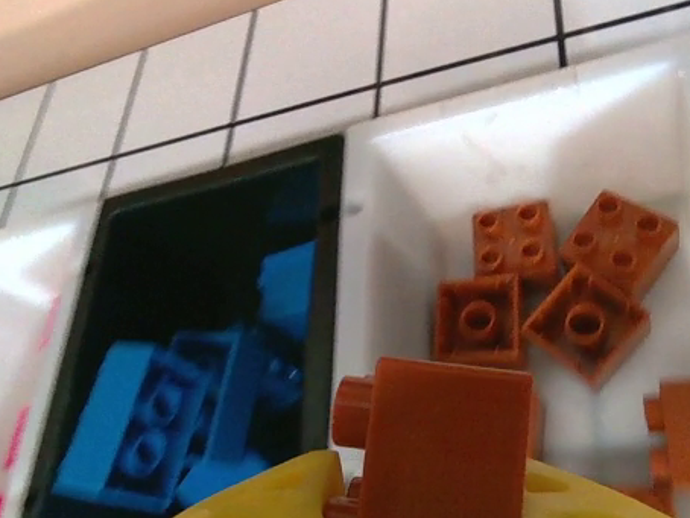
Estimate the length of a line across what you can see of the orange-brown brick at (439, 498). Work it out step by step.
Real size: about 1.6 cm
Opposite edges: (361, 490), (521, 507)
Apparent size = sqrt((521 - 361)^2 + (507 - 490)^2) = 161 px
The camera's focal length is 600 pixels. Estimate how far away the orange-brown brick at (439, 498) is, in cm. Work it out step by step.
Depth = focal length * real size / apparent size = 600 * 1.6 / 161 = 6.0 cm
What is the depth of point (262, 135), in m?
0.354
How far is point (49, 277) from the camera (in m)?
0.309
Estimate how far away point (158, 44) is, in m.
0.441
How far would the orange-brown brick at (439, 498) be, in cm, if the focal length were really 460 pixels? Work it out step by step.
Depth = focal length * real size / apparent size = 460 * 1.6 / 161 = 4.6 cm
